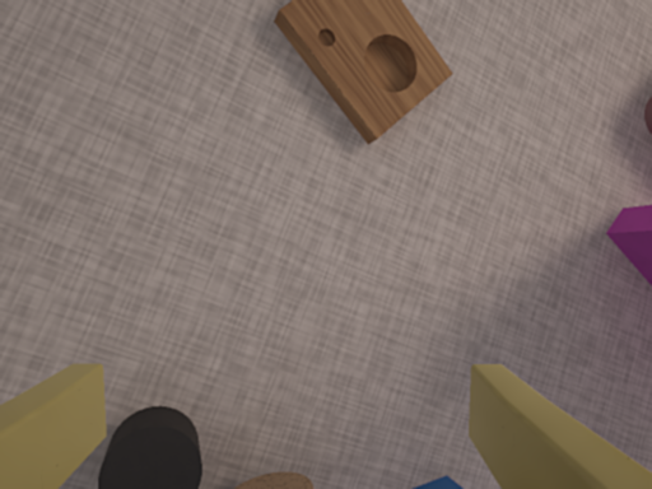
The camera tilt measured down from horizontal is 72 deg.
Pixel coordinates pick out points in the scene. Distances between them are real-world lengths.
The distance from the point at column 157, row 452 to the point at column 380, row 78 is 0.224 metres.
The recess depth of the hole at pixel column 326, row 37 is 0.004 metres.
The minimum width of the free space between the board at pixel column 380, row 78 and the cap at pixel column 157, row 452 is 0.174 metres.
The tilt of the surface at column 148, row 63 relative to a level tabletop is 0 deg.
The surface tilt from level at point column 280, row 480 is 90 deg.
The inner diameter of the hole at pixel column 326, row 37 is 0.010 metres.
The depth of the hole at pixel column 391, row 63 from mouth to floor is 0.011 metres.
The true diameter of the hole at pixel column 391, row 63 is 0.033 metres.
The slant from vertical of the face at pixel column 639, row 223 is 0 deg.
